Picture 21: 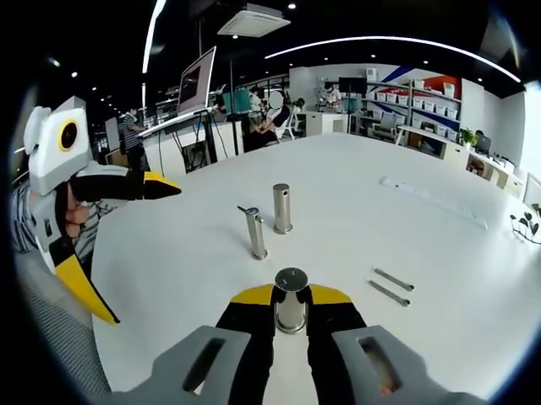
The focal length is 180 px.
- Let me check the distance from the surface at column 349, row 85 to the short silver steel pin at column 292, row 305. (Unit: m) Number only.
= 4.09
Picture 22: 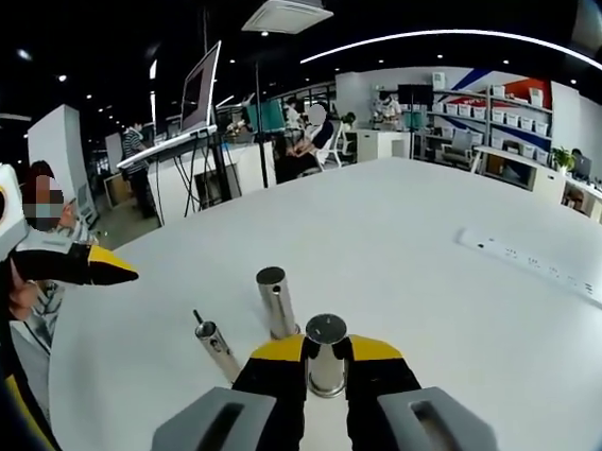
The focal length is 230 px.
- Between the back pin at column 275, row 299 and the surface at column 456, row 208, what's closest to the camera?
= back pin at column 275, row 299
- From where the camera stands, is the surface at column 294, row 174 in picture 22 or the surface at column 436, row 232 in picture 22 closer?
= surface at column 436, row 232 in picture 22
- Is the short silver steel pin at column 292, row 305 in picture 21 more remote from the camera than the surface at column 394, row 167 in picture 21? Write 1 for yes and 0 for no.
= 0
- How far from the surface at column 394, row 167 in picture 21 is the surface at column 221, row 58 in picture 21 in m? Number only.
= 1.95
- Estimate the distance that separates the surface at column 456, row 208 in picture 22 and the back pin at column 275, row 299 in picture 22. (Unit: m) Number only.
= 0.41
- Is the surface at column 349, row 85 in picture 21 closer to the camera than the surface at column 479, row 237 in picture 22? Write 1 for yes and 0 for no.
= 0
